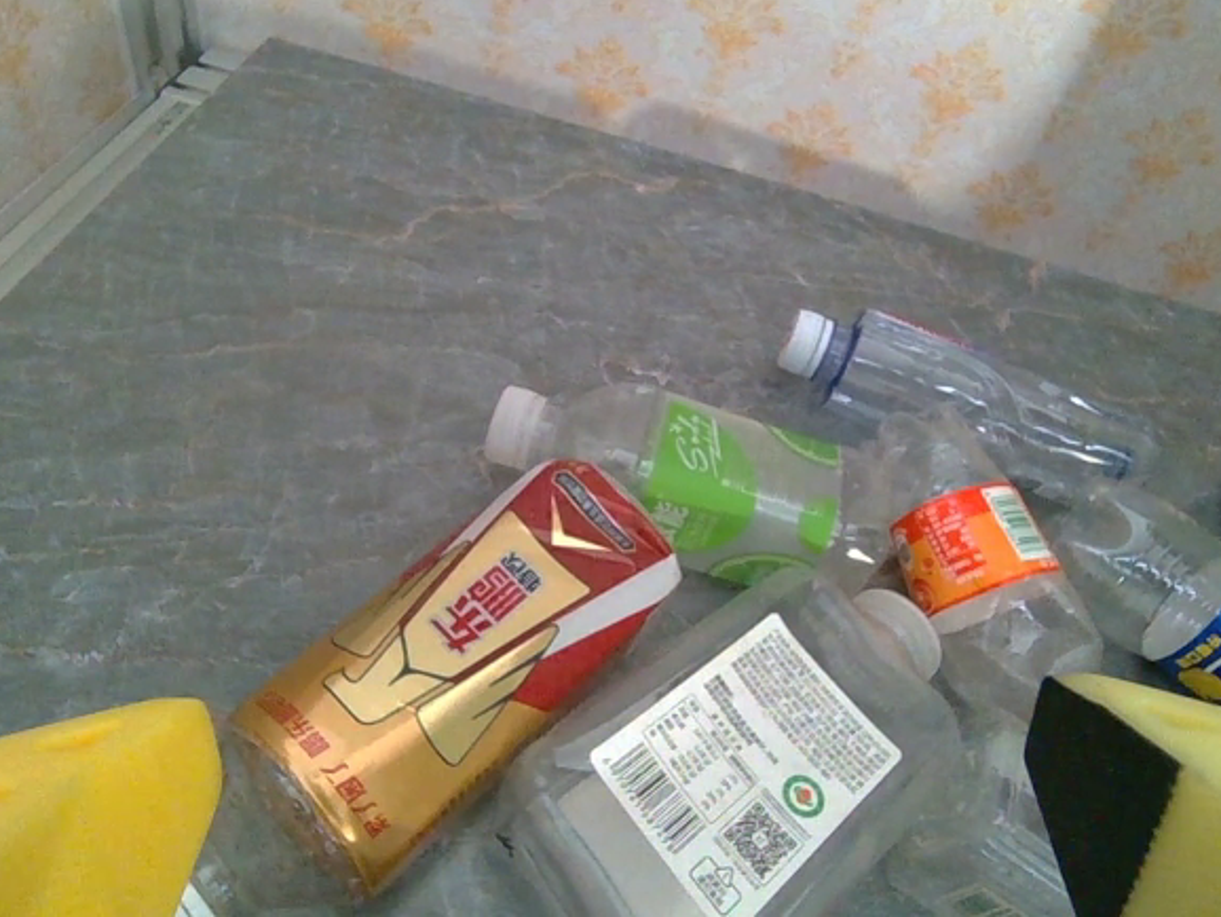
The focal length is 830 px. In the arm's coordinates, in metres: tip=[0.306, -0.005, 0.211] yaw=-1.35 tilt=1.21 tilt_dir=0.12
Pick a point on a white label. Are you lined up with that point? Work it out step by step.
White label: pixel (757, 757)
Where the gripper would land if lowered vertically: below the image
Gap right in the image ≈ 0.081 m
Gap up in the image ≈ 0.056 m
Image right, in the arm's axes = (cos(yaw), sin(yaw)) = (cos(-1.35), sin(-1.35)) = (0.219, -0.976)
Image up, in the arm's axes = (-sin(yaw), cos(yaw)) = (0.976, 0.219)
Move = gap right × image right + gap up × image up = 0.081 × (0.219, -0.976) + 0.056 × (0.976, 0.219) = (0.072, -0.067) m
Goal = tip + move = (0.306, -0.005) + (0.072, -0.067) = (0.378, -0.072) m
Distance to move = √(0.072² + (-0.067)²) = 0.098 m
Lined up (within 0.02 m)? 0.098 ≥ 0.02, so no
